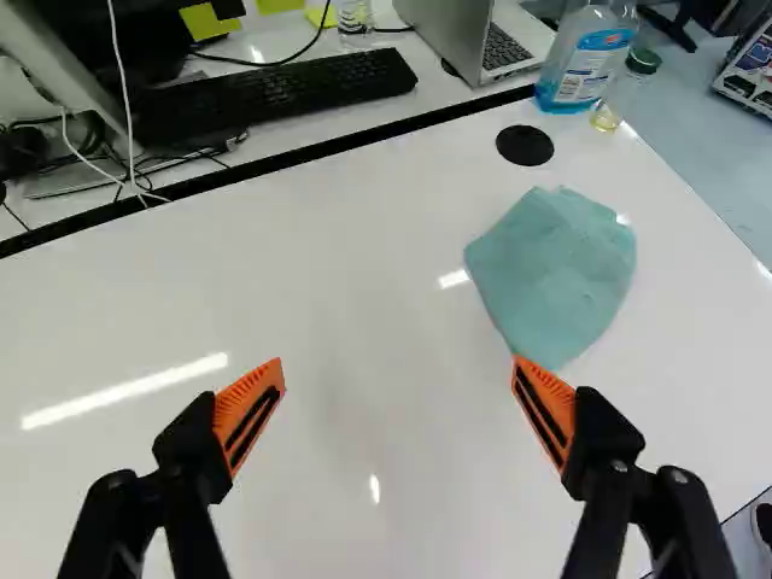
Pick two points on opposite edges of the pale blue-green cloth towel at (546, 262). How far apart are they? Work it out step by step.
Physical span ≈ 16.6 cm
Opposite edges: (505, 216), (605, 328)
Apparent span = √((605 − 505)² + (328 − 216)²) = 150 px
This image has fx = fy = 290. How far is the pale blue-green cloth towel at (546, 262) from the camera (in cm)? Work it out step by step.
Depth = focal length × physical span ÷ apparent span = 290 × 16.6 ÷ 150 = 32.1 cm
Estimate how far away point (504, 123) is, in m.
0.472
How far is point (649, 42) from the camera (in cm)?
200.3
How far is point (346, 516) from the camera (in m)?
0.265
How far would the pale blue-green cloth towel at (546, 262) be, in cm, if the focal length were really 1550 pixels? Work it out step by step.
Depth = focal length × physical span ÷ apparent span = 1550 × 16.6 ÷ 150 = 171.5 cm
